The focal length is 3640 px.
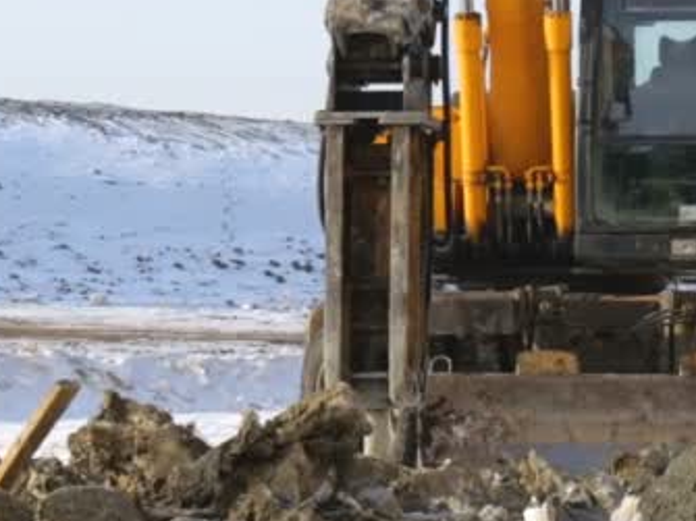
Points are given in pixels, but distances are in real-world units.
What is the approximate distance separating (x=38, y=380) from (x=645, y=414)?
14.7 meters

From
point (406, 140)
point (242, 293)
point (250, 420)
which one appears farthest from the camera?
point (242, 293)

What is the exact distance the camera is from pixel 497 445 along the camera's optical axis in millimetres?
19710

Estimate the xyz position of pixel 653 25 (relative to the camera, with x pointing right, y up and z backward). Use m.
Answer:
(1.84, 1.42, -21.94)

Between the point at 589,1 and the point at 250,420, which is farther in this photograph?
the point at 589,1

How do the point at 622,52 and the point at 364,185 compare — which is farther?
the point at 622,52

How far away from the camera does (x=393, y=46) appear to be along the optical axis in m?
16.9

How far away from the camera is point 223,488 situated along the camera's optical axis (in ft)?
42.0

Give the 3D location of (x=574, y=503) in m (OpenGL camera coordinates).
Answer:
(0.90, -0.97, -14.50)

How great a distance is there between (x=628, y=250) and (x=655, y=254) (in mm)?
167

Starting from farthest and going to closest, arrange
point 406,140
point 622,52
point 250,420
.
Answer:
point 622,52
point 406,140
point 250,420

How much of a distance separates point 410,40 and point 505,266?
6936 mm

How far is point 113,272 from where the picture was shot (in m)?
68.2

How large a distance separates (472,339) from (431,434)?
3.07 m

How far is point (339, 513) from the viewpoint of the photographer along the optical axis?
12335 millimetres

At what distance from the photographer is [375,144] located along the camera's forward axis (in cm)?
1716

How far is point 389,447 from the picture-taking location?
17325 mm

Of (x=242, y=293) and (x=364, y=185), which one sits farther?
(x=242, y=293)

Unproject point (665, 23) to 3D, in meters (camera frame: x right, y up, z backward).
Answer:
(1.91, 1.43, -21.90)

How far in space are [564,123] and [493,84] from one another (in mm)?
873

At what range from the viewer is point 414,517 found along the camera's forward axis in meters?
12.5

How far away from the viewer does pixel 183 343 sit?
41430 mm

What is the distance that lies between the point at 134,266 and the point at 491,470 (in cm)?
5249
